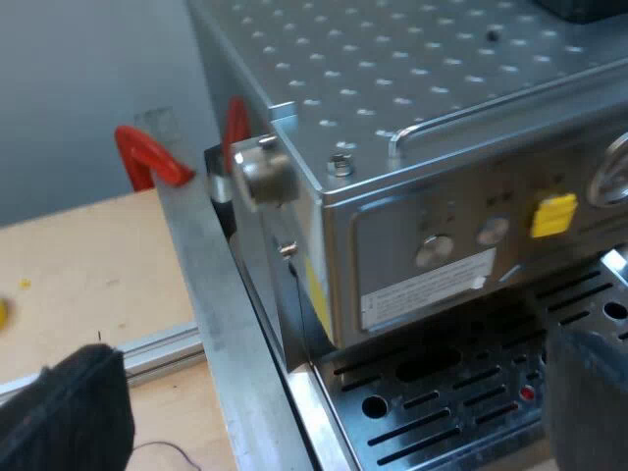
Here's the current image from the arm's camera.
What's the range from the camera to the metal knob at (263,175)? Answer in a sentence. The metal knob at (263,175) lies at roughly 28.7cm from the camera.
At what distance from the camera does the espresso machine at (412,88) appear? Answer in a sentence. Along the camera's viewing axis, the espresso machine at (412,88) is 26.0cm out.
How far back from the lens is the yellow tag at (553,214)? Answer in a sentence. The image puts the yellow tag at (553,214) at a depth of 26.7cm.
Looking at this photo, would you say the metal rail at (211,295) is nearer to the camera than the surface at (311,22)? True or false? False
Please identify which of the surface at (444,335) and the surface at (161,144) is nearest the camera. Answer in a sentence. Of the two, the surface at (444,335) and the surface at (161,144), the one nearest the camera is the surface at (444,335).
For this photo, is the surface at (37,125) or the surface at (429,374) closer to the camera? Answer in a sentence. Out of the surface at (37,125) and the surface at (429,374), closest to the camera is the surface at (429,374).
